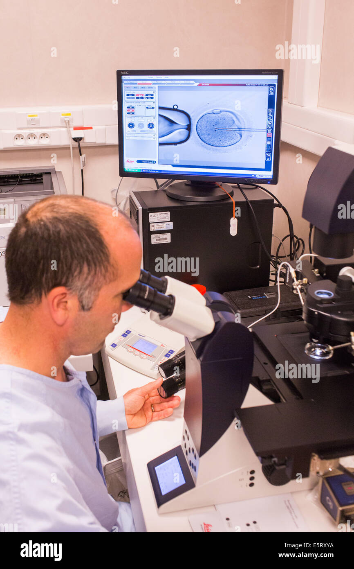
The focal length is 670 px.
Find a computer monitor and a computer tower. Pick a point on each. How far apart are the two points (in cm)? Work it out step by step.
Computer monitor: at (200, 127), depth ≈ 191.2 cm
Computer tower: at (205, 238), depth ≈ 193.4 cm
Difference across the image ≈ 31.3 cm
Depth difference = 193.4 - 191.2 = 2.2 cm
Distance = √(difference across the image² + depth difference²) = √(31.3² + 2.2²) = 31.4 cm
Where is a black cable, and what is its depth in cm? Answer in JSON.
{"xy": [257, 227], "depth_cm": 193.4}
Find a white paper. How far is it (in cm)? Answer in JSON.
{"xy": [263, 514], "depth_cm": 136.4}
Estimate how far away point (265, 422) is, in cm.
132.2
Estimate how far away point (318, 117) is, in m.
2.024
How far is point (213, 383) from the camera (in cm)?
131.6
